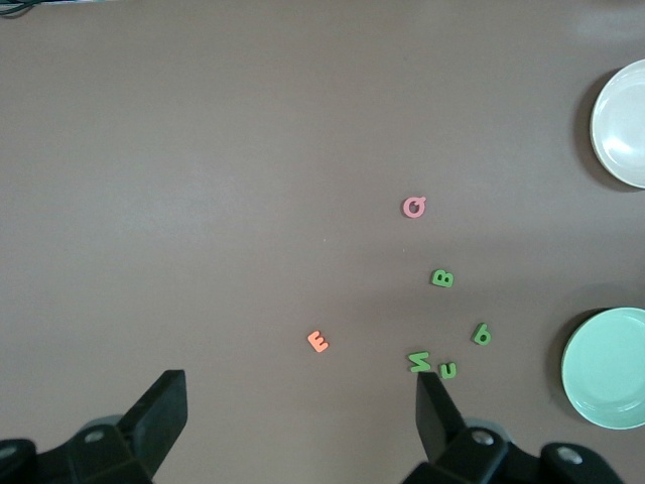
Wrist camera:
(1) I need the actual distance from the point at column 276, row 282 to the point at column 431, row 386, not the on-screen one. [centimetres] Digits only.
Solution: 49.8
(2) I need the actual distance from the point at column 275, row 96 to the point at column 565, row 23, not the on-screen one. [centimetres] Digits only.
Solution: 47.3
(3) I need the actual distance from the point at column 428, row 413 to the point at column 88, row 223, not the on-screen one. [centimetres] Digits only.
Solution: 62.9
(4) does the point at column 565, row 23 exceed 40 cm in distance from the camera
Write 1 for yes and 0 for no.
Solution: 1
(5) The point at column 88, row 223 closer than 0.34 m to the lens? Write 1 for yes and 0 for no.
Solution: 0
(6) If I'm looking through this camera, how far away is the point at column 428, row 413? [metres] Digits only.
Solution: 0.132
